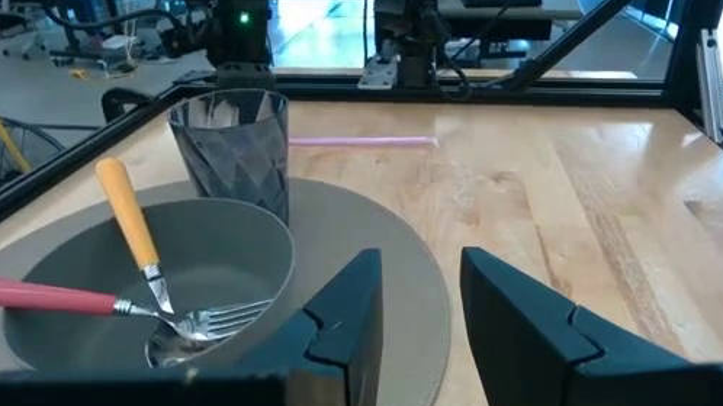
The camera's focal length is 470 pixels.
The up/down offset of the red-handled utensil from the tool axis, in the gripper frame, is 87 mm down.
Laterally, the orange-handled fork lies away from the gripper tips by 187 mm to the left.
Taken left-right from the claw, the red-handled utensil is located 211 mm to the left.
